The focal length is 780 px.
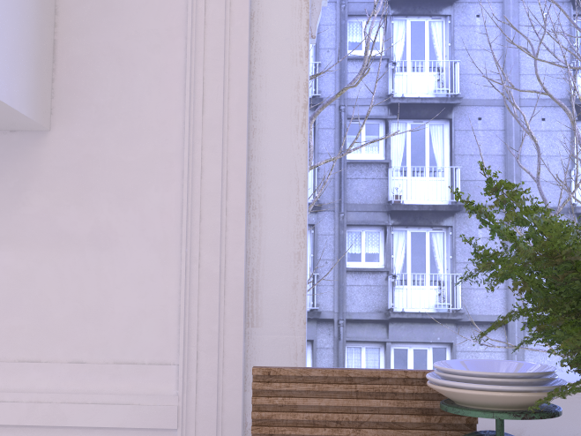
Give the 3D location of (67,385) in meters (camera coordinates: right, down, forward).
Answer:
(-0.39, 0.29, 1.34)

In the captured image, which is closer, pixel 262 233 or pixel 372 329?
pixel 262 233

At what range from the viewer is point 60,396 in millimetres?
1328

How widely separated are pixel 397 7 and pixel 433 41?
309mm

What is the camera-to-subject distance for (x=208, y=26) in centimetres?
139

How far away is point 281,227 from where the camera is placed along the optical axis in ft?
4.59

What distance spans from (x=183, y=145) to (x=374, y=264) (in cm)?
340

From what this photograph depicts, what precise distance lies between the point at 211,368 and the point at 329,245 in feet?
11.1

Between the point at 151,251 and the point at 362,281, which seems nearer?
the point at 151,251

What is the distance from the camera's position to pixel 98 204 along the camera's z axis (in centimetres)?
138

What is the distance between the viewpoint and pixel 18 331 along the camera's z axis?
1.36m

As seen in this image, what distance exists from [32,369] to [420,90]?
3.79 m

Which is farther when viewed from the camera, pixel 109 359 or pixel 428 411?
pixel 109 359

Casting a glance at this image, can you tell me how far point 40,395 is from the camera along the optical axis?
1329 mm

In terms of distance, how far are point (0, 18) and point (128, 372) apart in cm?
61

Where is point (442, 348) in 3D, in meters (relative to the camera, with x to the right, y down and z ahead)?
(0.89, 0.77, 4.63)

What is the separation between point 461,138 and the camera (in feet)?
15.6

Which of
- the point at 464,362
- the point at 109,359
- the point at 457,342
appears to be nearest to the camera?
the point at 464,362

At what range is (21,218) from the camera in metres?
1.38

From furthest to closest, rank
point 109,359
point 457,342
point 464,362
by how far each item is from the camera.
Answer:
point 457,342 → point 109,359 → point 464,362

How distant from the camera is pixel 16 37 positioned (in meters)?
1.23

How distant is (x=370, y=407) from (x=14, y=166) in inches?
30.6

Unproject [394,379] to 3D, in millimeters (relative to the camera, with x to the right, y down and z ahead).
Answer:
(137, 212, 1034)
